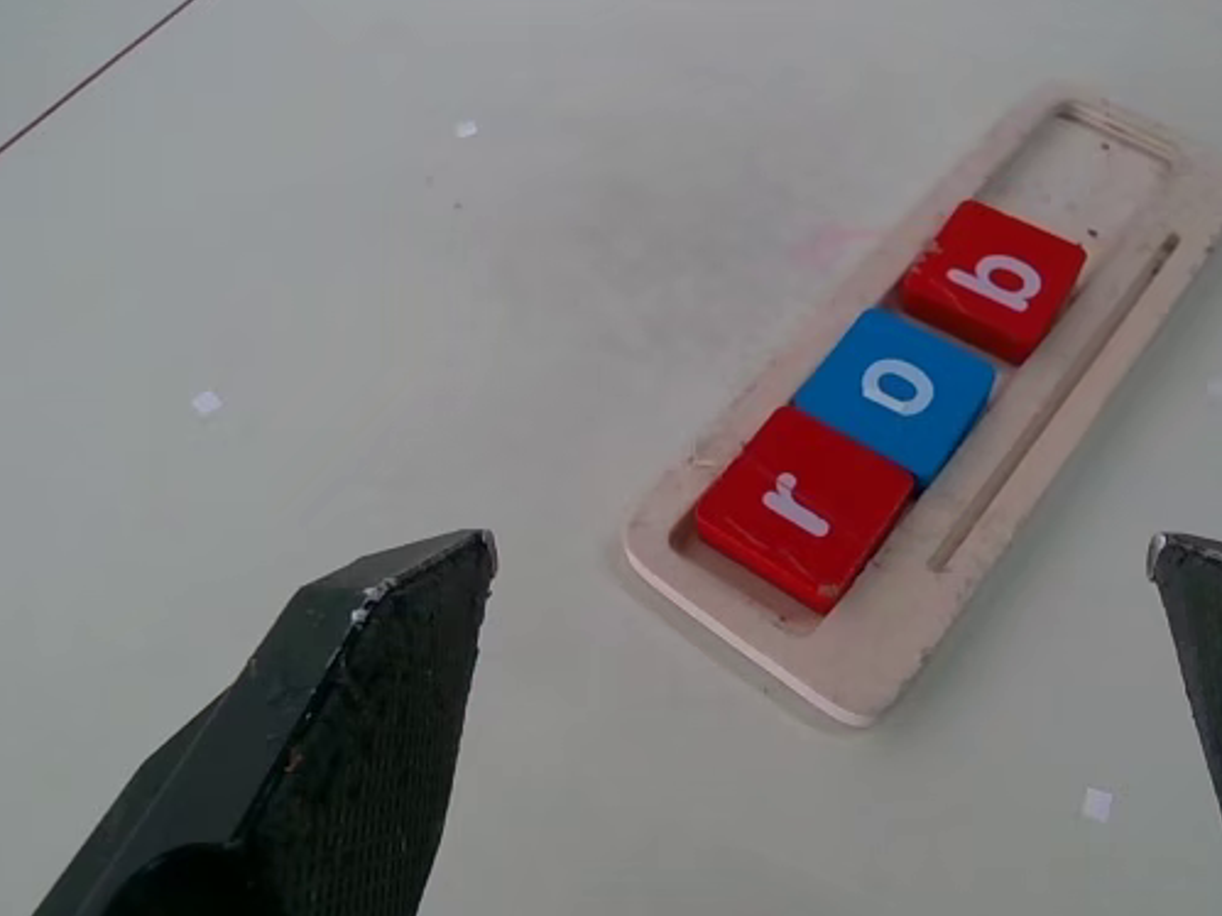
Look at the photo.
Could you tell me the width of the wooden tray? 0.060 m
